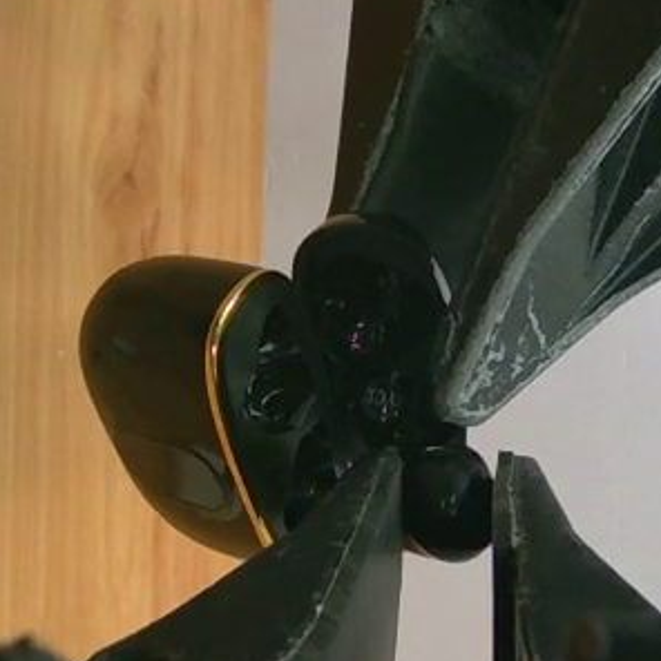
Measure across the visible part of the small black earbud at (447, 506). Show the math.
Actual size ≈ 1.7 cm
Opposite edges: (447, 445), (447, 561)
Apparent size = 561 − 445 = 116 px
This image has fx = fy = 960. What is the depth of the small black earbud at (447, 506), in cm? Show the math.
Distance = focal length × actual size ÷ apparent size = 960 × 1.7 ÷ 116 = 14.1 cm
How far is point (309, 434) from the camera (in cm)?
14.0
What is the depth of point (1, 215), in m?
0.390
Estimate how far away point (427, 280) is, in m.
0.146
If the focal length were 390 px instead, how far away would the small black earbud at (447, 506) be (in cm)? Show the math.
Distance = focal length × actual size ÷ apparent size = 390 × 1.7 ÷ 116 = 5.7 cm
